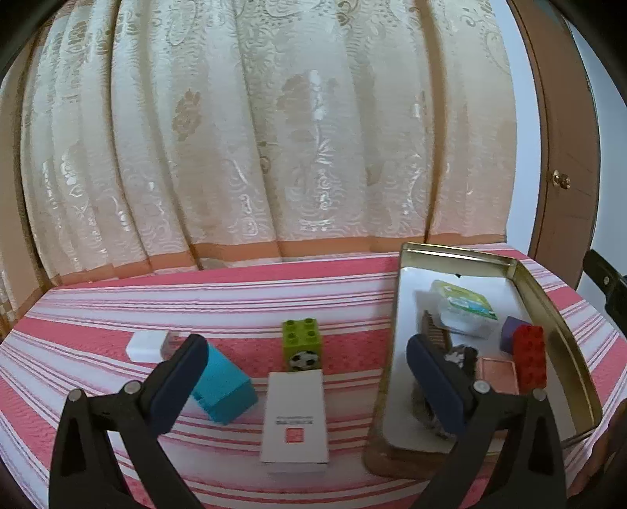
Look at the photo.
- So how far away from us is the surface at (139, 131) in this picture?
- 25.2 centimeters
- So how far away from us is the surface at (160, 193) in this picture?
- 31.2 centimeters
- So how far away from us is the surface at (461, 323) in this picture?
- 19.6 centimeters
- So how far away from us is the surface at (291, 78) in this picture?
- 26.5 centimeters
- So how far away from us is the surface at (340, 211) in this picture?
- 37.4 centimeters
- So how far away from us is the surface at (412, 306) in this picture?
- 26.2 centimeters
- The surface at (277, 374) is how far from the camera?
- 17.0 centimeters
